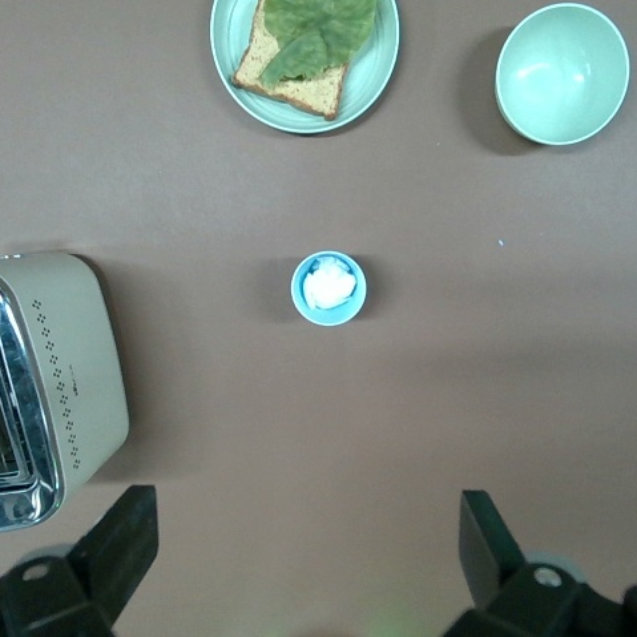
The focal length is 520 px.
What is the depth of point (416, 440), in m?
0.65
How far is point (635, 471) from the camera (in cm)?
65.6
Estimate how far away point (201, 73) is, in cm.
56.9
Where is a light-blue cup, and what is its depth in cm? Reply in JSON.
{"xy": [564, 64], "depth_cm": 55.4}
